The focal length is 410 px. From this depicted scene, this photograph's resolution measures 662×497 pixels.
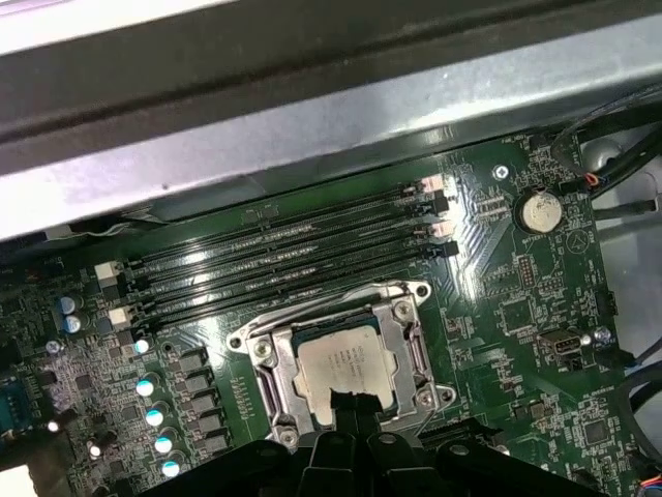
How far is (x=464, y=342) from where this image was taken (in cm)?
21.0

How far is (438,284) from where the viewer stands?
0.676ft

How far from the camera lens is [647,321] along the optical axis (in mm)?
231

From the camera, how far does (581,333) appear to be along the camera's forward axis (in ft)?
0.666

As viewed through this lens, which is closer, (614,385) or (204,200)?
(204,200)

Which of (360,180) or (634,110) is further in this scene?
(634,110)

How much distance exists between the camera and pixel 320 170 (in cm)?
16.8

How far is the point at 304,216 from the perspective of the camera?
7.75 inches

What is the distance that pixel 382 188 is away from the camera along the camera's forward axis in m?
0.198

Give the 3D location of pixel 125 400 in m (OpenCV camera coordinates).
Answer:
(-0.100, 0.071, 0.199)

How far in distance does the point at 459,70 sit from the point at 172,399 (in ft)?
0.661

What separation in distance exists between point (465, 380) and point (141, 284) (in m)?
0.167

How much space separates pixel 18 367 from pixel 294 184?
15.8cm

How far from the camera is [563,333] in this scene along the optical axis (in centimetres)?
20.6

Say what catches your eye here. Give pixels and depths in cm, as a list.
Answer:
- metal-framed socket (261, 353): 19.6 cm
- cpu (341, 357): 19.7 cm

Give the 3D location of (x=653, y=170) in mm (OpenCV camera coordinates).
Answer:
(182, -47, 228)

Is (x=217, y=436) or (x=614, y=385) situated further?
(x=614, y=385)

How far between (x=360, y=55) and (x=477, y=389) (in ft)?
0.668
